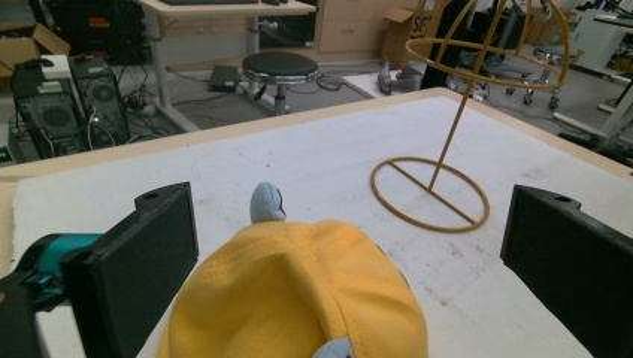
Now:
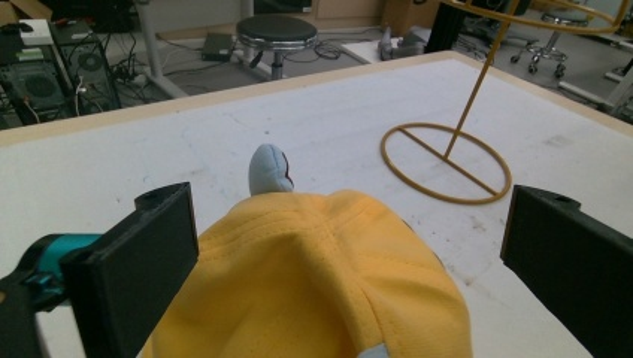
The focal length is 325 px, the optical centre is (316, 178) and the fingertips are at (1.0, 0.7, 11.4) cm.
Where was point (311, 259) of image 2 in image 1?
[295, 273]
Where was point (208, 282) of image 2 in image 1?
[216, 292]
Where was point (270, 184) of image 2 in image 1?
[267, 215]
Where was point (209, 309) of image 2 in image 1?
[216, 314]
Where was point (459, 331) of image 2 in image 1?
[413, 334]
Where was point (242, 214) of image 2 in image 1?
[244, 238]
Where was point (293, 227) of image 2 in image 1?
[283, 248]
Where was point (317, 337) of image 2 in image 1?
[300, 335]
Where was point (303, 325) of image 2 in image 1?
[290, 326]
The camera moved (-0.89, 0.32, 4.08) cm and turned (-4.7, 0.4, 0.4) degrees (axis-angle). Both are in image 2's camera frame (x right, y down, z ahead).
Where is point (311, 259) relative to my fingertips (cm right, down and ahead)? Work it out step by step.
In image 1: (295, 273)
Lens distortion: small
Without the rotation = (295, 273) rotated by (4.7, -0.4, -0.4) degrees = (294, 245)
Parallax in x = 294 - 311 = -17 px
Pixels from centre = 294 - 316 = -22 px
Depth = (focal length · move right - pixels from centre · move ahead) / parallax = (325 · (-0.89) - (-22) · 4.08) / (-17) = (-289.25 - (-89.76)) / (-17) = -199.49 / (-17) = 11.7 cm
Right of the camera = (x - centre x) · depth / focal length = (311 - 316) · 11.7 / 325 = -0.2 cm
Down from the camera = (y - centre y) · depth / focal length = (259 - 178) · 11.7 / 325 = 2.9 cm
Offset = (right, down, depth) - fingertips = (-0.2, 2.9, 11.7) - (1.0, 0.7, 11.4) = (-1.2, 2.2, 0.3) cm
If I closed now, would that point be between the fingertips? no
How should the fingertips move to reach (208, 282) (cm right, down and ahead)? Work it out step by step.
In image 1: (216, 292)
Lens distortion: small
Without the rotation = (216, 292) rotated by (4.7, -0.4, -0.4) degrees = (217, 264)
Parallax in y = 264 - 282 = -18 px
Pixels from centre = 264 - 178 = 86 px
Depth = (focal length · move down - pixels from centre · move ahead) / parallax = (325 · 0.32 - 86 · 4.08) / (-18) = (104 - 350.88) / (-18) = -246.88 / (-18) = 13.7 cm
Right of the camera = (x - centre x) · depth / focal length = (208 - 316) · 13.7 / 325 = -4.6 cm
Down from the camera = (y - centre y) · depth / focal length = (282 - 178) · 13.7 / 325 = 4.4 cm
Offset = (right, down, depth) - fingertips = (-4.6, 4.4, 13.7) - (1.0, 0.7, 11.4) = (-5.6, 3.7, 2.3) cm
If I closed now, would that point be between the fingertips? no
